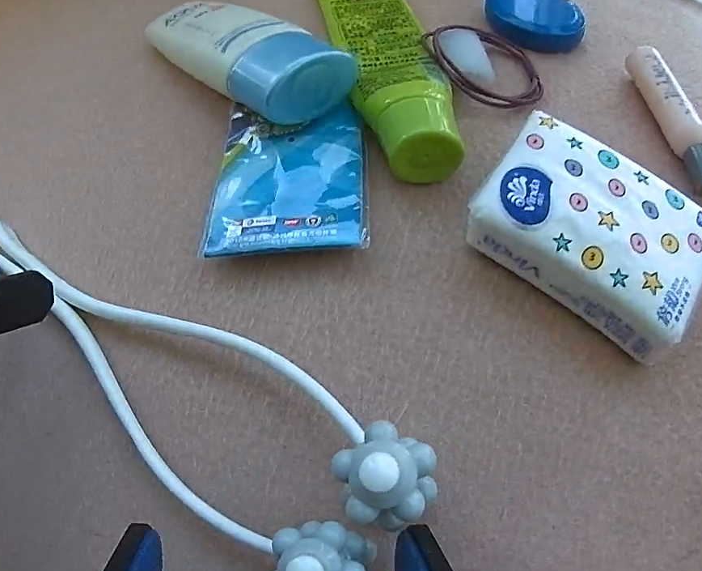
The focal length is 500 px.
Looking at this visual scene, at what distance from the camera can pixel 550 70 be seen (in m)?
0.212

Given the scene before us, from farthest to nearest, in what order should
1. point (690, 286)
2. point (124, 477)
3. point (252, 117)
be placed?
point (252, 117) → point (124, 477) → point (690, 286)

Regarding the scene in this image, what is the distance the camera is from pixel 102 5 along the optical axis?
12.42 inches

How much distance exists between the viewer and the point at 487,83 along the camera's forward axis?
21.1cm

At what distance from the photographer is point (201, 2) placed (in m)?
0.244

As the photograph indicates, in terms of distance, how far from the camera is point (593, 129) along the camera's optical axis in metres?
0.194

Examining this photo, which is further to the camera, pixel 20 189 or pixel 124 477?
pixel 20 189

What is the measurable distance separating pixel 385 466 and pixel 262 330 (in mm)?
72

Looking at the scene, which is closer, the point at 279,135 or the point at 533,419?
the point at 533,419

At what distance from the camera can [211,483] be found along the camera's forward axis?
14.9 cm

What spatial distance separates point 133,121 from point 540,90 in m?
0.197

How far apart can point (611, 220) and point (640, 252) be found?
0.043 feet

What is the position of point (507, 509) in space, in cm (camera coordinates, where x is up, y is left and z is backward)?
(-6.4, -4.9, -13.5)

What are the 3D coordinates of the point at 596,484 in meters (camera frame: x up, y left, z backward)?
(-0.056, -0.079, -0.134)

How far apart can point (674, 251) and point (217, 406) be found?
0.161 meters

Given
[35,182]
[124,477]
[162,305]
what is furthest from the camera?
[35,182]

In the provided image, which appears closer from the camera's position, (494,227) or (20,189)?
(494,227)

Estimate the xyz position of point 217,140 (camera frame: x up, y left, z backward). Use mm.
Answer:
(68, 57, -216)

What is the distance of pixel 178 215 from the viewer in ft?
0.656

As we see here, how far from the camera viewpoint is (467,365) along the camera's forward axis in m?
0.156

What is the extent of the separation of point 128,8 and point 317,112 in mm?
220

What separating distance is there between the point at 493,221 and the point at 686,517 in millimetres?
115

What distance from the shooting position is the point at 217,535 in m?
0.141
